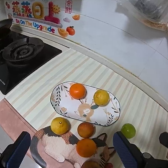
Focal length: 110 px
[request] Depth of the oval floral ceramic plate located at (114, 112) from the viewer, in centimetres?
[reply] ~42.6 cm
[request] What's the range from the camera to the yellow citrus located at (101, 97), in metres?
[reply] ~0.401 m
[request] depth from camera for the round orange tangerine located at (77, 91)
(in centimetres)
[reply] ~41.5 cm
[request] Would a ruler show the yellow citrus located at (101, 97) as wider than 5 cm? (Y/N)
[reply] Y
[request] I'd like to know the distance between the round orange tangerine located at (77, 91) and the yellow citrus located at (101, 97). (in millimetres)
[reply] ~92 mm
